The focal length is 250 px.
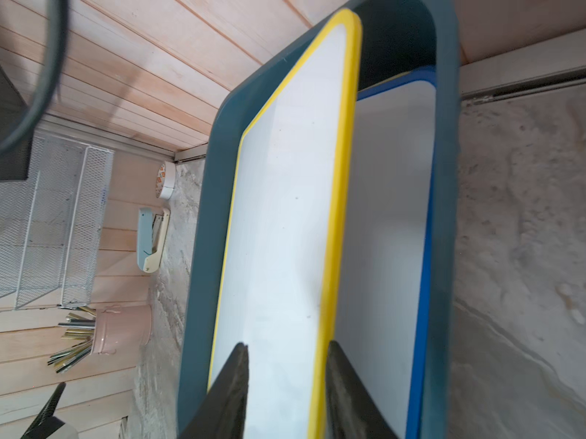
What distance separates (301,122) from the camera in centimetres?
13.8

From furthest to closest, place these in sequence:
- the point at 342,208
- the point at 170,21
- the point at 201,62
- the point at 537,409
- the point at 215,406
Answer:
the point at 201,62, the point at 170,21, the point at 537,409, the point at 342,208, the point at 215,406

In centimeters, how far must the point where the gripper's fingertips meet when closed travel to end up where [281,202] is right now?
8.0

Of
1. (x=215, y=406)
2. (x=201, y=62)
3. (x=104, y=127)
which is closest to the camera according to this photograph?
(x=215, y=406)

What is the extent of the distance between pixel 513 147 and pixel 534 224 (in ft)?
0.132

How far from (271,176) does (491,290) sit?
14.3 centimetres

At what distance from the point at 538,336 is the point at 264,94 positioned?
25.1 cm

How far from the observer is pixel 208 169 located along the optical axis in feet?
0.917

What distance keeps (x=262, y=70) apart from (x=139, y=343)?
0.670 meters

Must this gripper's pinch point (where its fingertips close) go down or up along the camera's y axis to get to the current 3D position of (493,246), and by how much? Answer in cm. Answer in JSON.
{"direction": "up", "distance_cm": 3.6}

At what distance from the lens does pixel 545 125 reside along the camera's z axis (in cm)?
12.8

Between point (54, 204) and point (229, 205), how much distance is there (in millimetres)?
462

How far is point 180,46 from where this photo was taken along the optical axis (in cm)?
24.9

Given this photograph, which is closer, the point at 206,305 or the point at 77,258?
the point at 206,305

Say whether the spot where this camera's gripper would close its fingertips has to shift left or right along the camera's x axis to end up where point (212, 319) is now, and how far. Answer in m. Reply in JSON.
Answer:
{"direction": "left", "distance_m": 0.089}

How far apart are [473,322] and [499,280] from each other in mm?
27

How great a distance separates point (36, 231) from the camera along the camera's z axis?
1.571ft

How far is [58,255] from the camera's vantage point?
0.507m

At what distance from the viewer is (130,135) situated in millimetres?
547

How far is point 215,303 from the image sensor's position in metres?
0.277

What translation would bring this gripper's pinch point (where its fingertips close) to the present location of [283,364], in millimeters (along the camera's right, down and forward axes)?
(-3, 12, 16)

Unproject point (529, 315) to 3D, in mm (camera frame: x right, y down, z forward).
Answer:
(117, 44, 125)

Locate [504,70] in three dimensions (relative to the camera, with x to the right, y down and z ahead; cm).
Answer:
(12.3, -8.1, 14.4)

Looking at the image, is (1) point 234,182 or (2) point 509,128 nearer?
(2) point 509,128

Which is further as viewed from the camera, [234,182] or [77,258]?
[77,258]

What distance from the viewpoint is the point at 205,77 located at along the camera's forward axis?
0.294 metres

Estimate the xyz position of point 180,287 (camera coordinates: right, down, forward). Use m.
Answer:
(-0.236, 0.131, 0.508)
